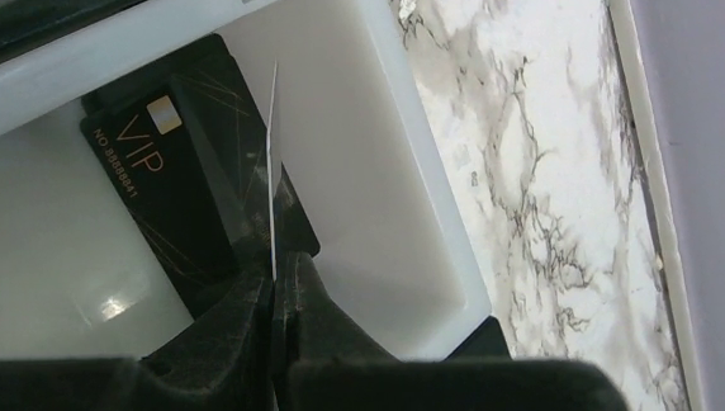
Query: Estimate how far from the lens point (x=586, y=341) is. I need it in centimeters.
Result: roughly 35.9 cm
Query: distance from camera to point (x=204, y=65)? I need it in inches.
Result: roughly 7.2 in
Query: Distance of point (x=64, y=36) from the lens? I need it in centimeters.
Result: roughly 9.3 cm
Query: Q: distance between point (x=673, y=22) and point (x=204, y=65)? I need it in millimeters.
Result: roughly 305 mm
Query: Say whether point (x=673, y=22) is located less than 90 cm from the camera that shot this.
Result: yes
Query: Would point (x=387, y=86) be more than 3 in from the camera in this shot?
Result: yes
